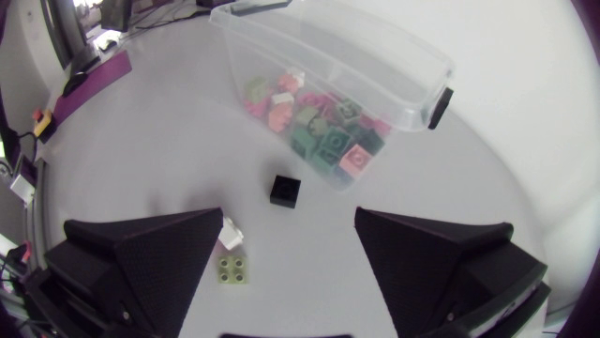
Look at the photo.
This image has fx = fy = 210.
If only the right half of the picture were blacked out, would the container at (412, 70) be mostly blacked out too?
yes
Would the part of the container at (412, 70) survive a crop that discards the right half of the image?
no
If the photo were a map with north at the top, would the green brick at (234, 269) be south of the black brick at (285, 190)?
yes
